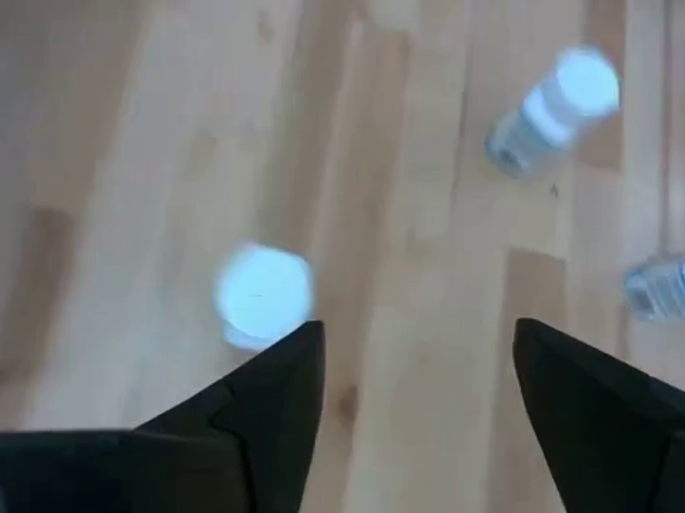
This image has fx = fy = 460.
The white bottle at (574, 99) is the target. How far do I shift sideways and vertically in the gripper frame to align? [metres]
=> It's 0.098 metres right and 0.053 metres up.
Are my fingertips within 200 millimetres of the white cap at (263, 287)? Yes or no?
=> yes
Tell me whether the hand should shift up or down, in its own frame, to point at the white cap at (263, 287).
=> You'd move down.
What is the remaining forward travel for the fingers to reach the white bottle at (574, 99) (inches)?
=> Approximately 6.8 inches.
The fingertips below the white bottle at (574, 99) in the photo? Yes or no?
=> Yes.
